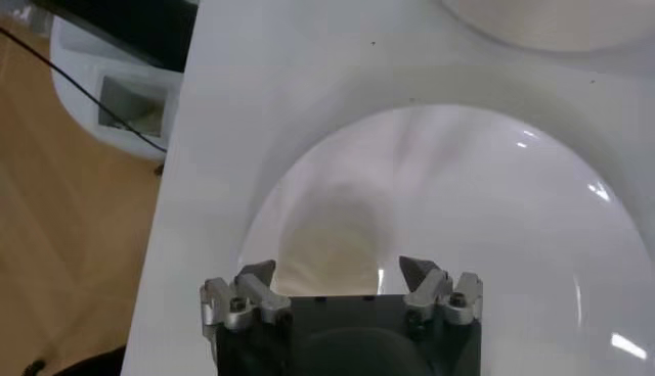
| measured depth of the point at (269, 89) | 0.293 m |
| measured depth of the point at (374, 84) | 0.290 m |
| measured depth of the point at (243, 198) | 0.288 m |
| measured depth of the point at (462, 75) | 0.287 m |
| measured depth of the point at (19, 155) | 1.078 m |
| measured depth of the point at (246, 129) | 0.292 m |
